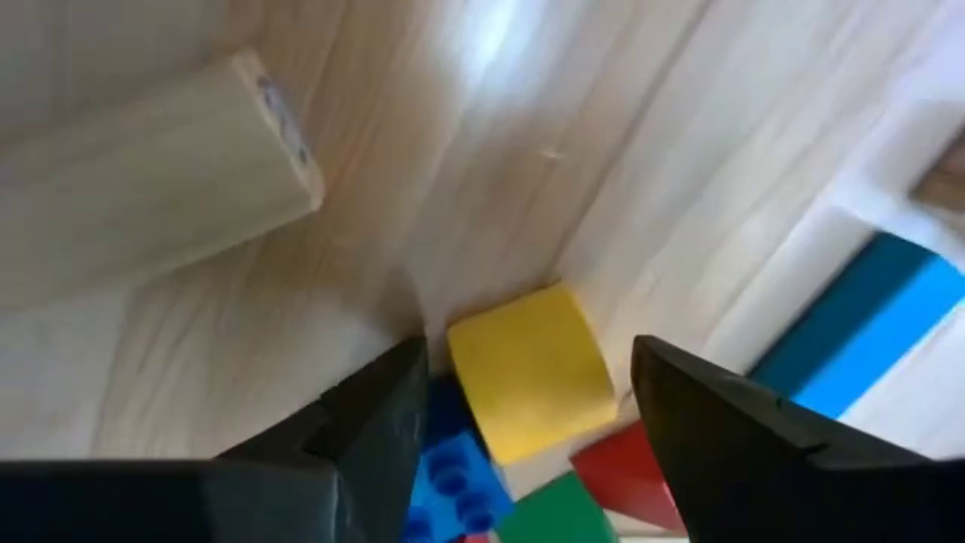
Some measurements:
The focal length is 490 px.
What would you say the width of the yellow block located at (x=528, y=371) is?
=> about 29 mm
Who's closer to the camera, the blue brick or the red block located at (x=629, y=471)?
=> the blue brick
